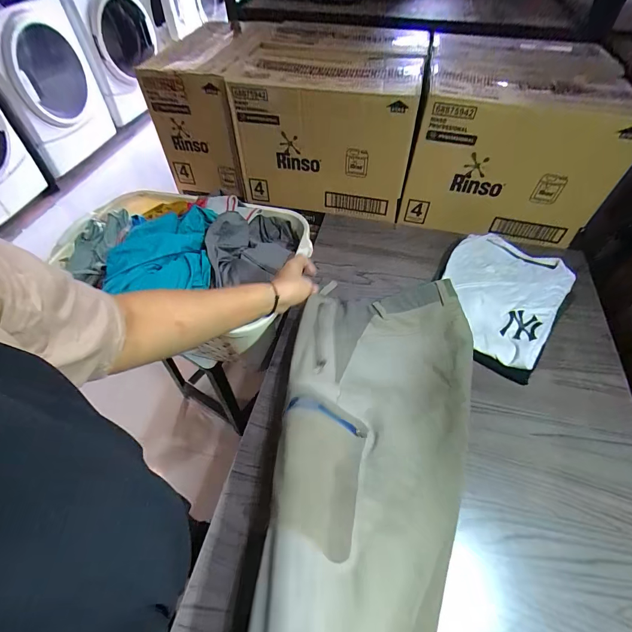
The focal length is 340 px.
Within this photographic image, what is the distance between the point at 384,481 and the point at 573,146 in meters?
0.681

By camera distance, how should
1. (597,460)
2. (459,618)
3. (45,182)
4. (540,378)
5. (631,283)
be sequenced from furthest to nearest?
1. (45,182)
2. (631,283)
3. (540,378)
4. (597,460)
5. (459,618)

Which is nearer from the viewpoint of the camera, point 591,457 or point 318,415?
point 318,415

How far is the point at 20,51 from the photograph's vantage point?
1.915m

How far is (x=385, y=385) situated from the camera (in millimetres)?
542

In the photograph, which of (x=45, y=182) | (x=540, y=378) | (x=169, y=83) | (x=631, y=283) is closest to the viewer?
(x=540, y=378)

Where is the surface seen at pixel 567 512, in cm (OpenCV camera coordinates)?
(33.9, 26.5, 46.2)

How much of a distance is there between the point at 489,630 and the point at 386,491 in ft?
0.597

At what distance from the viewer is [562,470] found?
49.5cm

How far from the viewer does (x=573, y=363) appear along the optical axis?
59.8cm

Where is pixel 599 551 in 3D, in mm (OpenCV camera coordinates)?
(360, 299, 434)

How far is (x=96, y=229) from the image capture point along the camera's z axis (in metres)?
0.803

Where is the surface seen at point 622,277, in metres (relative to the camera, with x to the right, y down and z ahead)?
(0.824, -0.104, 0.920)

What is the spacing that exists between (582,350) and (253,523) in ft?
2.033

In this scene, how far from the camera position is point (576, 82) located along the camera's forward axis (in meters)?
0.664

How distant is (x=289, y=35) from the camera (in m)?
0.823

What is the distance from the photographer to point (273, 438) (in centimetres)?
50.7

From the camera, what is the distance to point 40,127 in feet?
6.509

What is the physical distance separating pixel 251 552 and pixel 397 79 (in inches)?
32.59

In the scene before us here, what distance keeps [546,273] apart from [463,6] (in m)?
1.049

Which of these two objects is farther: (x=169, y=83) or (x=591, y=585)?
(x=169, y=83)

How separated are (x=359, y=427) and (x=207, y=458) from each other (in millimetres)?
984
